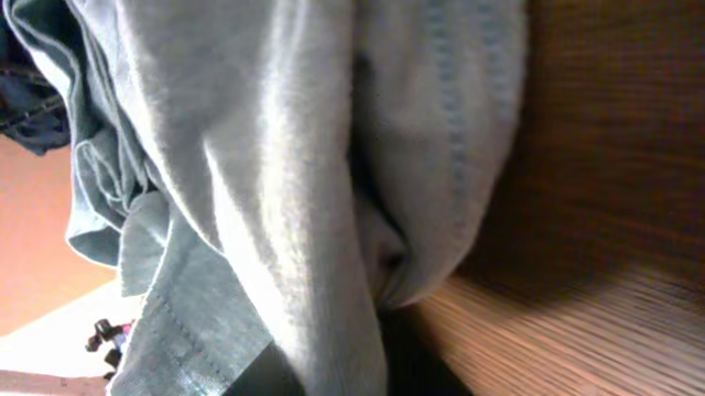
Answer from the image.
How far off is pixel <563, 294> from whoever took this picture (centimeters)? Just the number. Answer: 6.6
Compare pixel <703, 235> with pixel <472, 288>: which one is closer to the camera? Answer: pixel <703, 235>
How far is pixel <550, 207> from where the picture was taken (centimeters)? Just the number. Answer: 6.1
Tell me if pixel <648, 245> is beyond 10 centimetres from the camera. Answer: No.
Find the depth of pixel <508, 132>. Answer in centimeters. Just the number. Answer: 5.8
Judge whether pixel <501, 193> lies more than 3 centimetres away from the camera. Answer: Yes.
How far is pixel <550, 207> away from pixel <501, 193> (centimeters)? Just the number. Answer: 0.8
